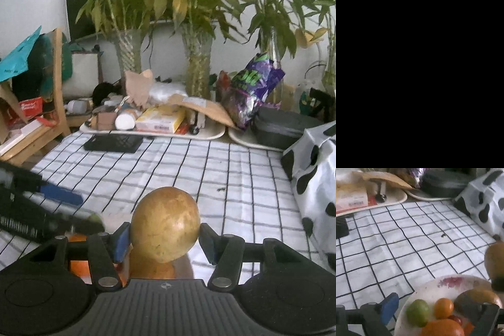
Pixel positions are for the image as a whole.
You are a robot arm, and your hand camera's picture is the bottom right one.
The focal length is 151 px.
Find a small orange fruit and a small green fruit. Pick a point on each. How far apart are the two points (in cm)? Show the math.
Small orange fruit: at (443, 307), depth: about 19.6 cm
Small green fruit: at (417, 312), depth: about 18.5 cm
Gap across the image: about 3.3 cm
Depth gap = 19.6 - 18.5 = 1.1 cm
Straight-line distance = sqrt(gap across the image^2 + depth gap^2) = sqrt(3.3^2 + 1.1^2) = 3.5 cm
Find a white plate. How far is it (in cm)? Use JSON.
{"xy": [431, 290], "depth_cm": 21.8}
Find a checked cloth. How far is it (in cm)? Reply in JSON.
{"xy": [371, 252], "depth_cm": 27.3}
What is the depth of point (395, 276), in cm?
24.8
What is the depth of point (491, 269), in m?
0.166
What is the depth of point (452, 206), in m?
0.461
